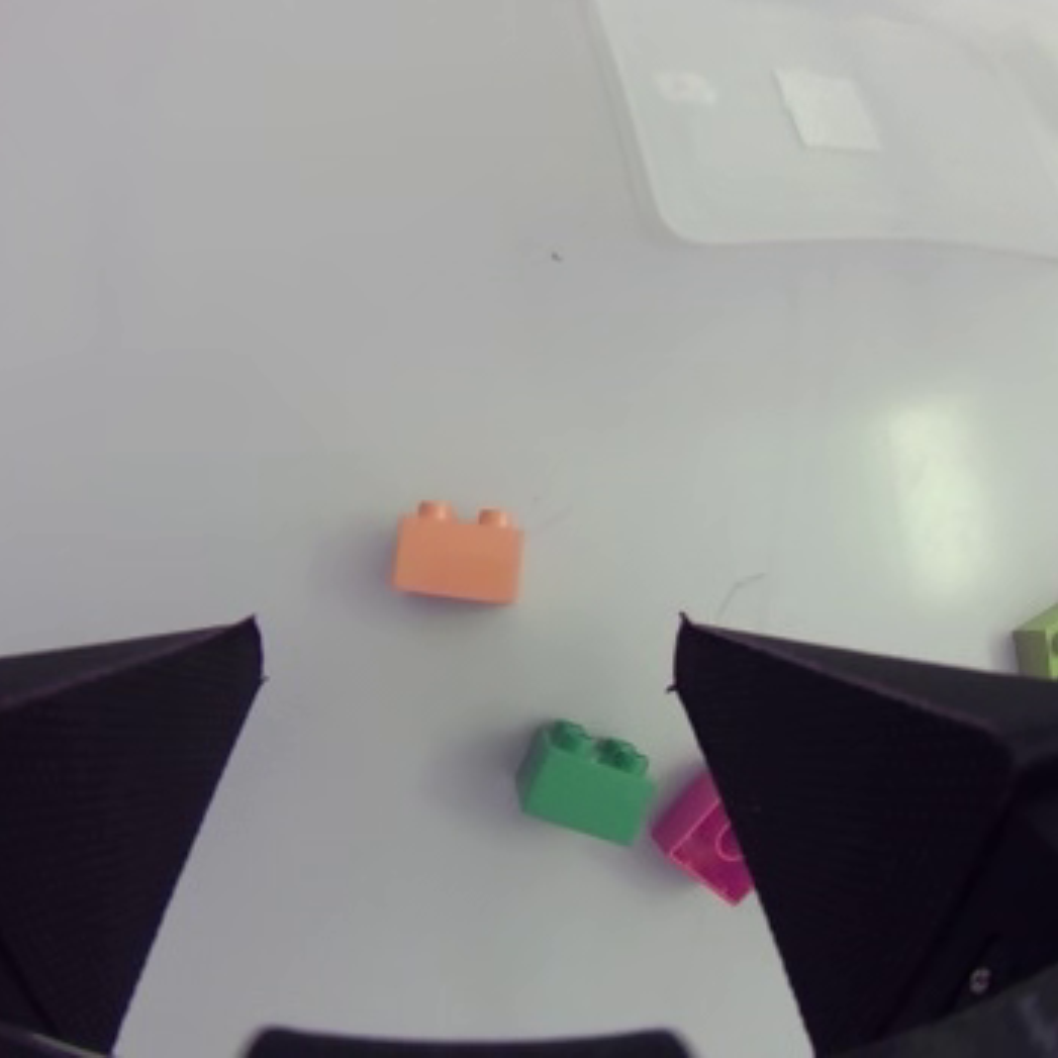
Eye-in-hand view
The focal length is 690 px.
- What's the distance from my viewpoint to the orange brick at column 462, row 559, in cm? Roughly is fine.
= 17
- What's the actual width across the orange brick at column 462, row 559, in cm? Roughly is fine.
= 2
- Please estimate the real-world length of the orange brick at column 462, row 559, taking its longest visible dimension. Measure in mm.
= 31
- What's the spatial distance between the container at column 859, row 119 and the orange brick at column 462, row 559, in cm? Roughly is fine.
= 24
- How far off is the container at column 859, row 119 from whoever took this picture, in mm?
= 229
